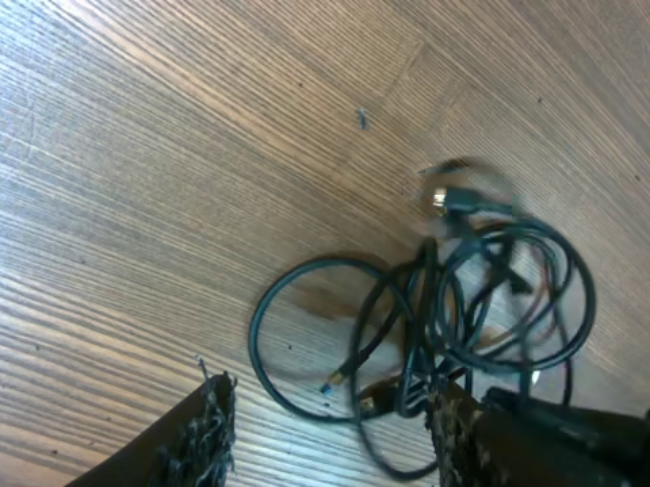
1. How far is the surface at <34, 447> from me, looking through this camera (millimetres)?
260 millimetres
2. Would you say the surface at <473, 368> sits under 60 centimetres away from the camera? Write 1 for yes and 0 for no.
1
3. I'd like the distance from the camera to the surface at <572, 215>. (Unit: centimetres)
32 centimetres
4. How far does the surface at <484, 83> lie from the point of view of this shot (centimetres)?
26 centimetres
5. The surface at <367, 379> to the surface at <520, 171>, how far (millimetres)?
180 millimetres
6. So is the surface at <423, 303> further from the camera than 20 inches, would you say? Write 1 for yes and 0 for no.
0
